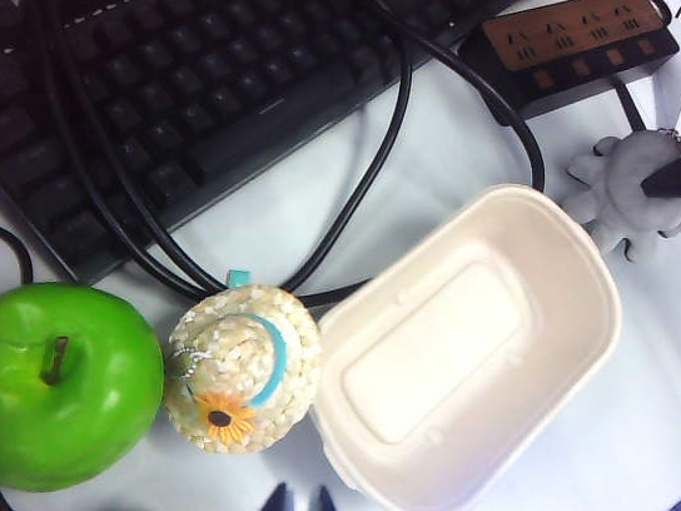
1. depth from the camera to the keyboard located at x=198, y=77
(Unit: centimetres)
About 30.4 cm
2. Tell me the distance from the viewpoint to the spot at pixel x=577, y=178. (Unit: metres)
About 0.397 m
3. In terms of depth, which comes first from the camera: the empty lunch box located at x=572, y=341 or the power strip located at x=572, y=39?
The empty lunch box
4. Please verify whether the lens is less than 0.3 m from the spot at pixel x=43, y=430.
Yep
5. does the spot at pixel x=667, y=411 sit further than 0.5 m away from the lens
Nope
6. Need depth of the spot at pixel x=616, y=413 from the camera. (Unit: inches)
About 14.5 in
